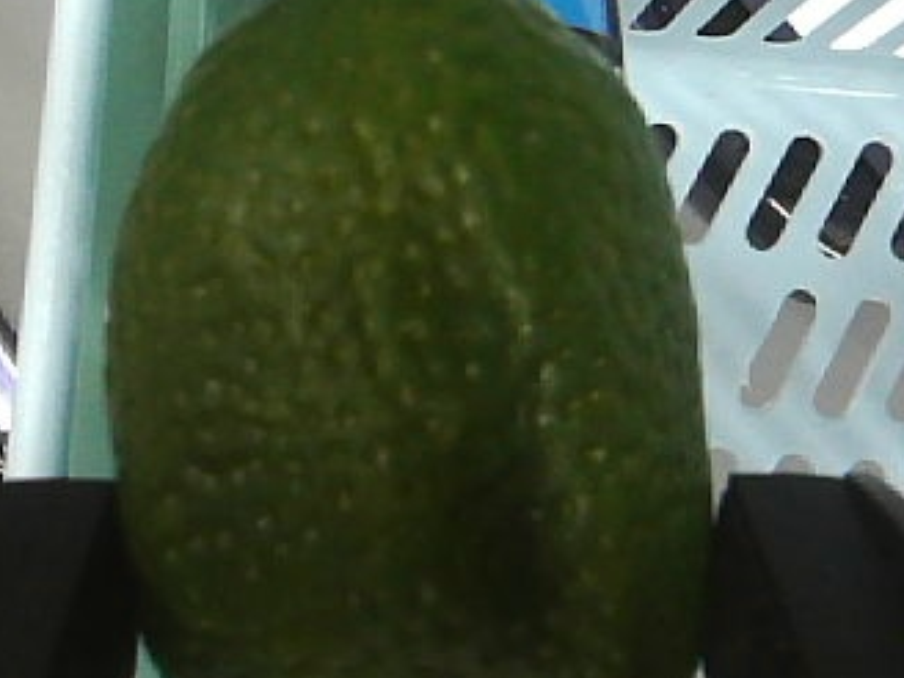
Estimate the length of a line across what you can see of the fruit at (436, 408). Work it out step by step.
Real size ≈ 4.8 cm
Edges: (118, 433), (698, 389)
Size in pixels = √((698 - 118)² + (433 - 389)²) = 582 px
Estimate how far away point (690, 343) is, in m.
0.117
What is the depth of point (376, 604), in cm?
10.2
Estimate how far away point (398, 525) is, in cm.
10.1
